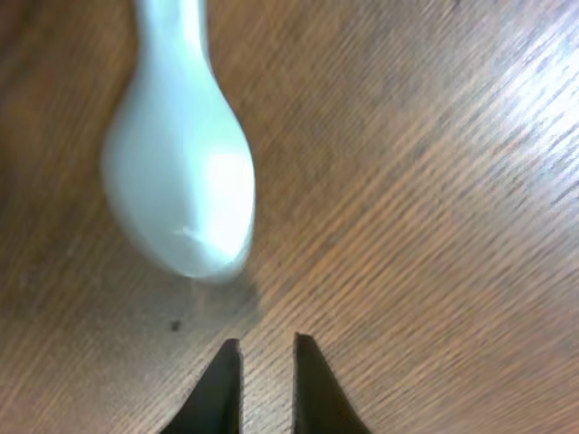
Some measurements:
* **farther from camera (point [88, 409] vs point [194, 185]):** point [88, 409]
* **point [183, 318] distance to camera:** 4.5 inches
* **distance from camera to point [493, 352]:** 4.7 inches
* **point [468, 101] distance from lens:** 3.4 inches
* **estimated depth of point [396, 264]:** 4.2 inches
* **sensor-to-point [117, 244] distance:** 4.0 inches
